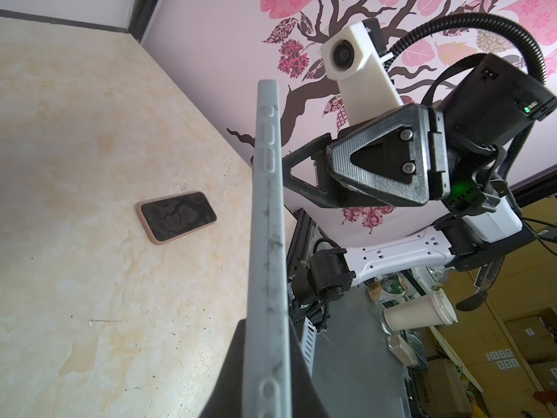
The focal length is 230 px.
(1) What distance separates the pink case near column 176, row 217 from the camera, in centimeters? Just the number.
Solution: 41.6
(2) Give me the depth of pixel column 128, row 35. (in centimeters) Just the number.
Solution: 59.6
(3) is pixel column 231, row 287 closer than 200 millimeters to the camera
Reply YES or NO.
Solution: NO
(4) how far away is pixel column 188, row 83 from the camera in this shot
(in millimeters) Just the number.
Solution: 704
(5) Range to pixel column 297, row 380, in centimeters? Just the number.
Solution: 6.5
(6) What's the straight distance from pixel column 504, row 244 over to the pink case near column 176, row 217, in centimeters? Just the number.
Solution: 55.9
